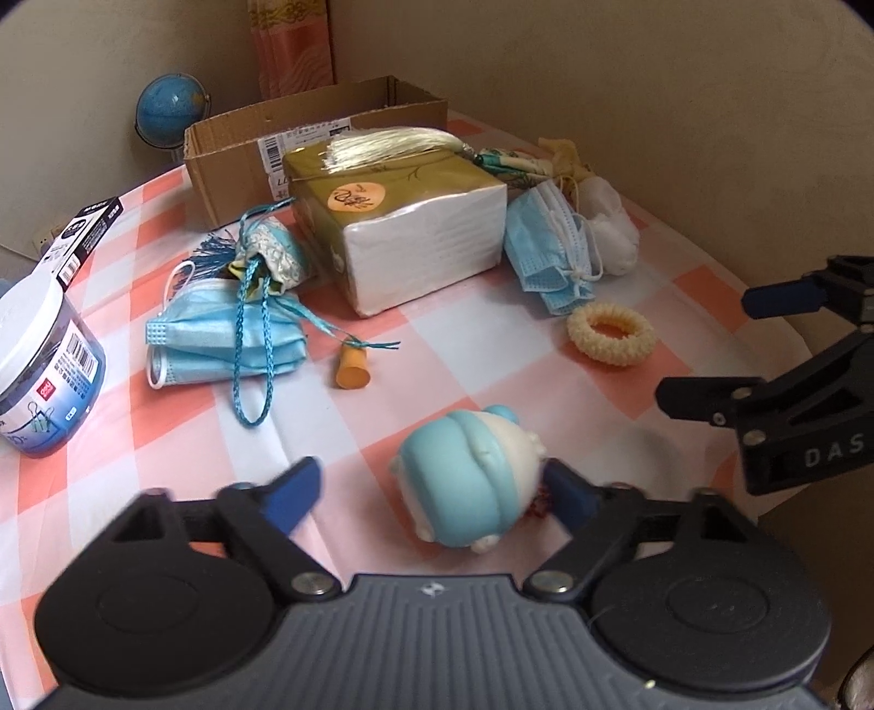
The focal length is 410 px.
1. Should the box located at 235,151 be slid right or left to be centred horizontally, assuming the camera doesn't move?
right
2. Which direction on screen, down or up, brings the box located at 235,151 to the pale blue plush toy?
down
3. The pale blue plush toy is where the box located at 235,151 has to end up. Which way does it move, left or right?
right
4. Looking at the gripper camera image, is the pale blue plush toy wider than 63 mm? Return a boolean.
False
